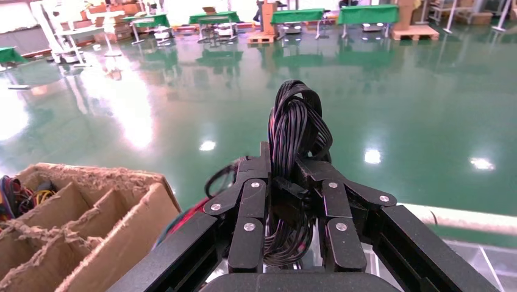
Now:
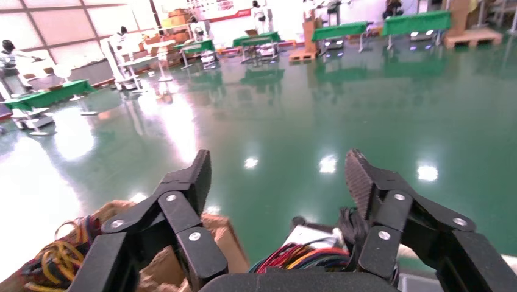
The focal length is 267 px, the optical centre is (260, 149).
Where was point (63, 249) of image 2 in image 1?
out of view
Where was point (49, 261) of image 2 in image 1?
out of view
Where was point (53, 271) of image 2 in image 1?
out of view
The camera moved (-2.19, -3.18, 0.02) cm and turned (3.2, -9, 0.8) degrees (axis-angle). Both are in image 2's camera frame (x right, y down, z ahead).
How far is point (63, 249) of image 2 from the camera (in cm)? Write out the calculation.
In image 1: out of view, so can't triangulate
Depth by eye ≈ 36.6 cm
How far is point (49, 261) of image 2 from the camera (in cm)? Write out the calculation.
In image 1: out of view, so can't triangulate
Depth by eye ≈ 36.2 cm
